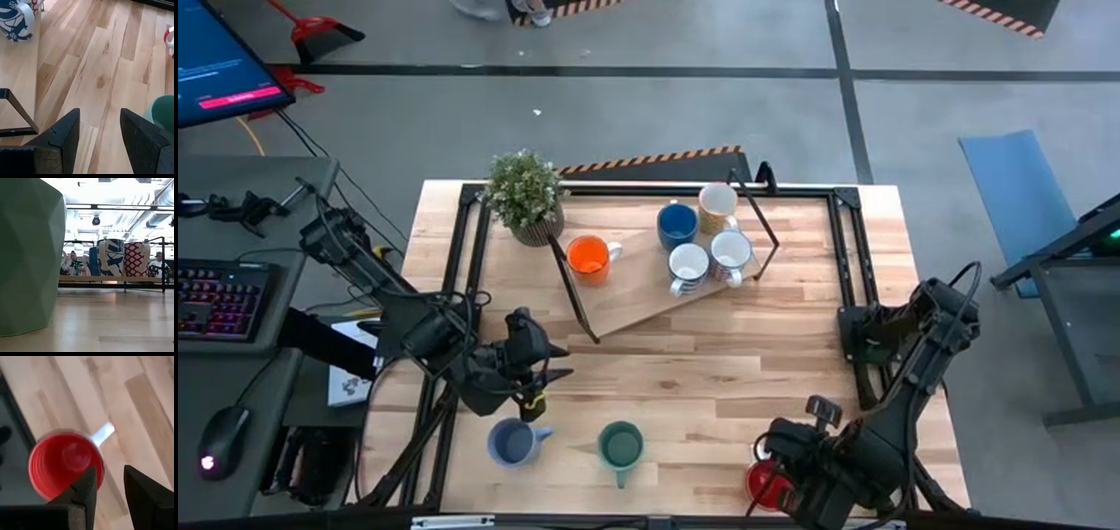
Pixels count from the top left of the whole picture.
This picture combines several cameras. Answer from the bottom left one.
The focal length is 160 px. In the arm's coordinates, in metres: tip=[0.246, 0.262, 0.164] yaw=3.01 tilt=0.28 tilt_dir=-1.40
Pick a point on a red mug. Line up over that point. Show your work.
Red mug: at (65, 469)
Where the gripper would land: (110, 446)
Offset right in the picture: about -0.074 m
Offset up in the picture: about -0.036 m
Picture right, in the arm's axes = (cos(yaw), sin(yaw)) = (cos(3.01), sin(3.01)) = (-0.991, 0.131)
Picture up, in the arm's axes = (-sin(yaw), cos(yaw)) = (-0.131, -0.991)
Move = offset right * picture right + offset up * picture up = -0.074 * (-0.991, 0.131) + (-0.036) * (-0.131, -0.991) = (0.078, 0.026) m
Goal = tip + move = (0.246, 0.262) + (0.078, 0.026) = (0.324, 0.288) m
Length of the move = sqrt(0.078^2 + 0.026^2) = 0.082 m
Lined up to begin with (within 0.02 m)? 0.082 >= 0.02, so no
